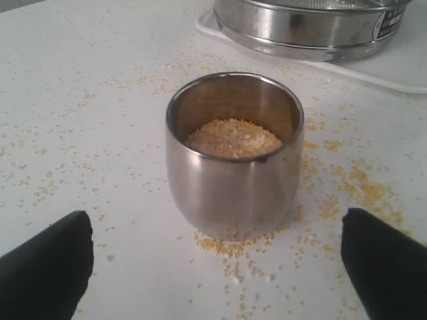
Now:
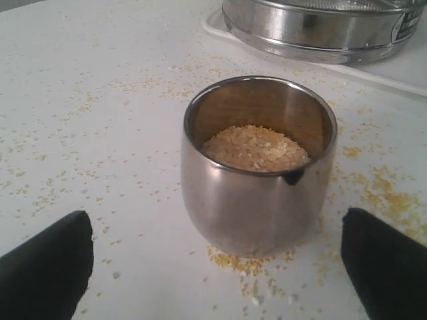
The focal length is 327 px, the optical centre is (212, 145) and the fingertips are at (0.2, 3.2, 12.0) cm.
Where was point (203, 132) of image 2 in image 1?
[187, 125]
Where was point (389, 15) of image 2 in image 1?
[370, 14]
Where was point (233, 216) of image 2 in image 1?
[214, 201]
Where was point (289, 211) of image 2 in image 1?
[263, 195]
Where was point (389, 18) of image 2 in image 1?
[370, 17]
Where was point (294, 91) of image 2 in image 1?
[267, 85]
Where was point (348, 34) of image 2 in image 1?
[333, 32]
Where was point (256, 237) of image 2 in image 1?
[236, 220]
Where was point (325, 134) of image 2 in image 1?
[294, 124]
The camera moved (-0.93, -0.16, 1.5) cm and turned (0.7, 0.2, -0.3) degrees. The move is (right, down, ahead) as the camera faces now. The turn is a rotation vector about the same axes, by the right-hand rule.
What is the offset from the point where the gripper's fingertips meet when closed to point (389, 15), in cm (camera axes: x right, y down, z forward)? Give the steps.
Match in image 1: (370, 14)
Lens distortion: small
Corrected for the turn = (370, 14) rotated by (-0.7, -0.2, 0.3) degrees = (369, 20)
Disparity in x = 369 - 389 = -20 px
Pixels from centre = 369 - 212 = 157 px
Depth = (focal length × move right - pixels from centre × move ahead) / disparity = (327 × (-0.93) - 157 × 1.5) / (-20) = (-304.11 - 235.5) / (-20) = -539.61 / (-20) = 27.0 cm
Right of the camera ≈ 14.4 cm
Down from the camera ≈ -10.6 cm
Offset = (right, down, depth) - fingertips = (14.4, -10.6, 27.0) - (0.2, 3.2, 12.0) = (14.2, -13.8, 15.0) cm
Between the fingers? no
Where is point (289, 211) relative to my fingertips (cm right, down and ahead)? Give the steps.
Match in image 1: (263, 195)
Lens distortion: small
Corrected for the turn = (263, 195) rotated by (-0.7, -0.2, 0.3) degrees = (262, 199)
Disparity in x = 262 - 289 = -27 px
Pixels from centre = 262 - 212 = 50 px
Depth = (focal length × move right - pixels from centre × move ahead) / disparity = (327 × (-0.93) - 50 × 1.5) / (-27) = (-304.11 - 75) / (-27) = -379.11 / (-27) = 14.0 cm
Right of the camera = (x - centre x) × depth / focal length = (289 - 212) × 14.0 / 327 = 3.3 cm
Down from the camera = (y - centre y) × depth / focal length = (211 - 145) × 14.0 / 327 = 2.8 cm
Offset = (right, down, depth) - fingertips = (3.3, 2.8, 14.0) - (0.2, 3.2, 12.0) = (3.1, -0.4, 2.0) cm
Between the fingers? no
